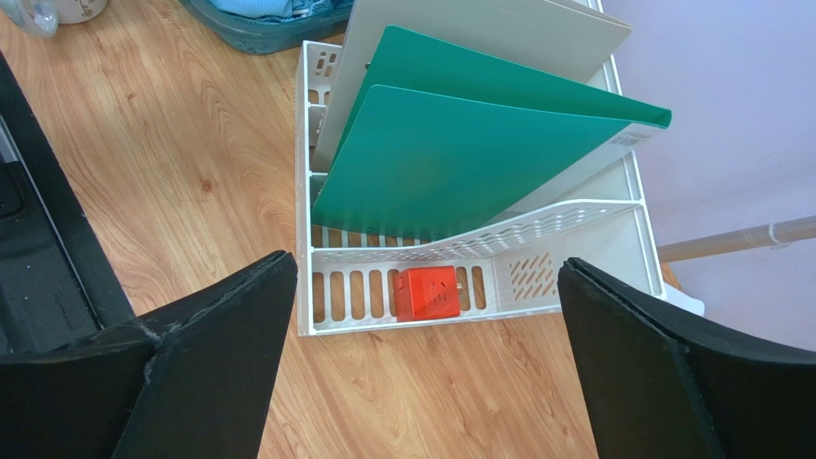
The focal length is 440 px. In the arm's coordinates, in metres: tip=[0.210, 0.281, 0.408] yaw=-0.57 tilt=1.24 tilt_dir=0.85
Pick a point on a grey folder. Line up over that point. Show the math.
Grey folder: pixel (481, 14)
Going straight down, the gripper lands at: (291, 330)
Offset right in the image ≈ 0.093 m
Offset up in the image ≈ 0.234 m
Image right, in the arm's axes = (cos(yaw), sin(yaw)) = (cos(-0.57), sin(-0.57)) = (0.842, -0.540)
Image up, in the arm's axes = (-sin(yaw), cos(yaw)) = (0.540, 0.842)
Move = offset right × image right + offset up × image up = 0.093 × (0.842, -0.540) + 0.234 × (0.540, 0.842) = (0.205, 0.147) m
New position = tip + move = (0.210, 0.281) + (0.205, 0.147) = (0.415, 0.428) m
Distance to move = √(0.205² + 0.147²) = 0.252 m
Lined up before the move (within 0.02 m)? 0.252 ≥ 0.02, so no
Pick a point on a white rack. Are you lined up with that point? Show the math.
White rack: pixel (307, 172)
Going straight down, the gripper lands at: (291, 330)
Offset right in the image ≈ -0.009 m (measured in the arm's xy plane; from this camera angle, the point appears right of the landing spot)
Offset up in the image ≈ 0.153 m
Image right, in the arm's axes = (cos(yaw), sin(yaw)) = (cos(-0.57), sin(-0.57)) = (0.842, -0.540)
Image up, in the arm's axes = (-sin(yaw), cos(yaw)) = (0.540, 0.842)
Move = offset right × image right + offset up × image up = -0.009 × (0.842, -0.540) + 0.153 × (0.540, 0.842) = (0.075, 0.134) m
New position = tip + move = (0.210, 0.281) + (0.075, 0.134) = (0.285, 0.415) m
Distance to move = √(0.075² + 0.134²) = 0.154 m
Lined up (within 0.02 m)? 0.154 ≥ 0.02, so no
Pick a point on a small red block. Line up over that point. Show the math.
Small red block: pixel (427, 293)
Going straight down, the gripper lands at: (291, 330)
Offset right in the image ≈ 0.138 m
Offset up in the image ≈ 0.041 m
Image right, in the arm's axes = (cos(yaw), sin(yaw)) = (cos(-0.57), sin(-0.57)) = (0.842, -0.540)
Image up, in the arm's axes = (-sin(yaw), cos(yaw)) = (0.540, 0.842)
Move = offset right × image right + offset up × image up = 0.138 × (0.842, -0.540) + 0.041 × (0.540, 0.842) = (0.138, -0.040) m
New position = tip + move = (0.210, 0.281) + (0.138, -0.040) = (0.348, 0.241) m
Distance to move = √(0.138² + (-0.040)²) = 0.144 m
Lined up before the move (within 0.02 m)? 0.144 ≥ 0.02, so no
